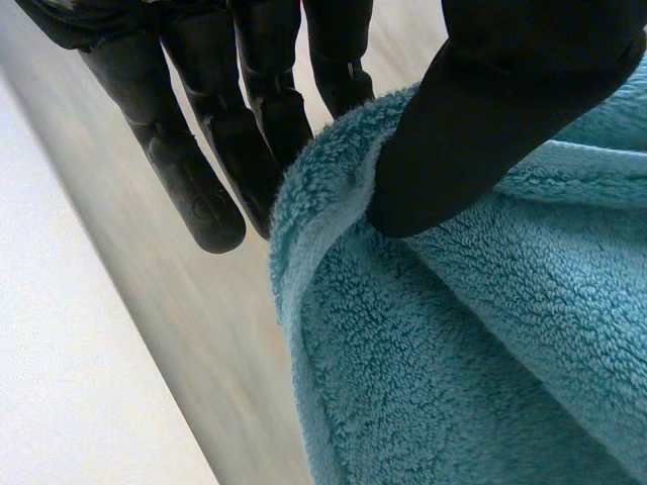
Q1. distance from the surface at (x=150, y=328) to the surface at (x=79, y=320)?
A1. 10.7 cm

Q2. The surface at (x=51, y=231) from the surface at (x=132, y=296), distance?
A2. 14.7 cm

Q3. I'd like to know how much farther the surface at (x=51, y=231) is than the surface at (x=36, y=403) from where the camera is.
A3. 12.2 cm

